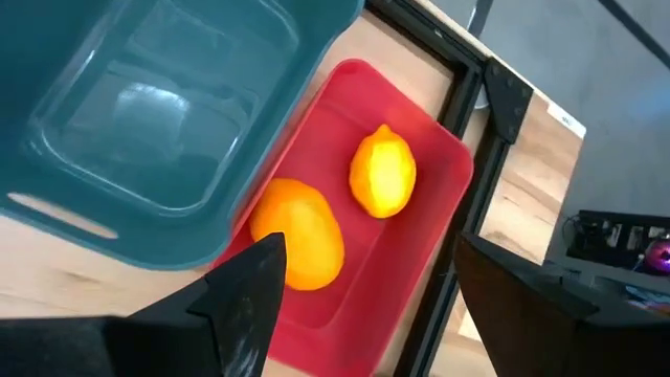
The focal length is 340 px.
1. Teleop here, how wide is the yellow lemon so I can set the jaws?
2.2 inches
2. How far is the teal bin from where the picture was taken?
8.9 inches
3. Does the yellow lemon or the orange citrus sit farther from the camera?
the yellow lemon
